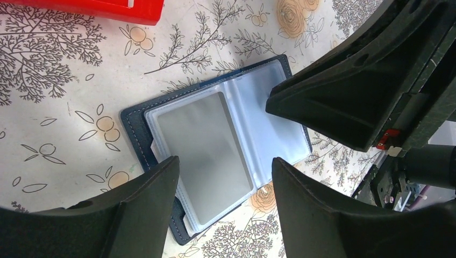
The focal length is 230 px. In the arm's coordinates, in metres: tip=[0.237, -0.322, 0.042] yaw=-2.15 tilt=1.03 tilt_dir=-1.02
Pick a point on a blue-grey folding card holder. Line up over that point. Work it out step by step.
Blue-grey folding card holder: pixel (206, 123)
Spot straight below the gripper: (208, 157)
Error right in the image ≈ -0.001 m
Error up in the image ≈ 0.024 m
Image right, in the arm's axes = (cos(yaw), sin(yaw)) = (cos(-2.15), sin(-2.15)) = (-0.547, -0.837)
Image up, in the arm's axes = (-sin(yaw), cos(yaw)) = (0.837, -0.547)
Move = error right × image right + error up × image up = -0.001 × (-0.547, -0.837) + 0.024 × (0.837, -0.547) = (0.021, -0.012) m
New position = tip + move = (0.237, -0.322) + (0.021, -0.012) = (0.258, -0.334) m
Distance to move = √(0.021² + (-0.012)²) = 0.024 m
Lined up already (within 0.02 m)? 0.024 ≥ 0.02, so no
